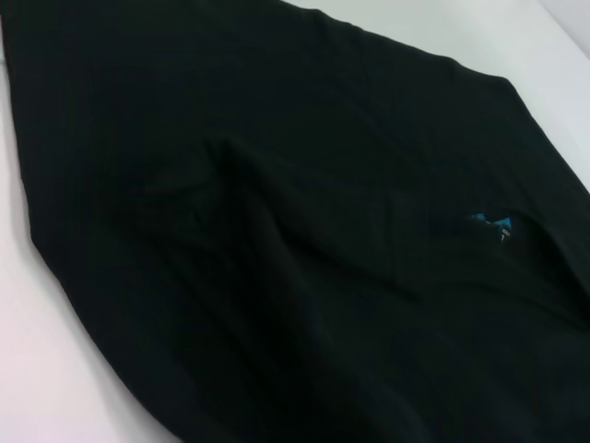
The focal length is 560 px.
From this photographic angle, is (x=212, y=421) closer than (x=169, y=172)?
Yes

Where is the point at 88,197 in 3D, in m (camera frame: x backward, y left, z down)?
(-0.241, 0.085, -0.012)

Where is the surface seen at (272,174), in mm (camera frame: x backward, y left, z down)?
(-293, 9, -26)

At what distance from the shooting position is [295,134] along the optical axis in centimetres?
35.3

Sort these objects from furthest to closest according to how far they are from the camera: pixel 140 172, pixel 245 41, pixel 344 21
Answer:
pixel 344 21
pixel 245 41
pixel 140 172

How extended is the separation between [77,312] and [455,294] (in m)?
0.215

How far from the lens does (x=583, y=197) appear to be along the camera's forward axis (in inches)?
20.20

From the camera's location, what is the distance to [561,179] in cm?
51.8

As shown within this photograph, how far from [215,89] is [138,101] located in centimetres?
5.7

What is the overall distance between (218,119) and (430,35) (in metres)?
0.371

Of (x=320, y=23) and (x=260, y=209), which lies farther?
(x=320, y=23)

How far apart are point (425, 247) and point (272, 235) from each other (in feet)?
0.390

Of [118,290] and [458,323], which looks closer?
[118,290]

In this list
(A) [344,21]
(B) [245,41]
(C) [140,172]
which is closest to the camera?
(C) [140,172]

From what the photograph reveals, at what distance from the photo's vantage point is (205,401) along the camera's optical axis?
0.210 m

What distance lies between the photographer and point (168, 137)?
0.289m

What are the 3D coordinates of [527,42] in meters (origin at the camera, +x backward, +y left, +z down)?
(-0.796, -0.335, -0.255)

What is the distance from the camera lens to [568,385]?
1.074 feet

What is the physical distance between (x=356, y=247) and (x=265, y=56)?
0.168 metres

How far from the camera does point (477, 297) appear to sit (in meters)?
0.340

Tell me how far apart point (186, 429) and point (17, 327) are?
2.68 inches

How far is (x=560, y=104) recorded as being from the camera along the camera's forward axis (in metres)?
0.687

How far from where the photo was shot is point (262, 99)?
358 mm
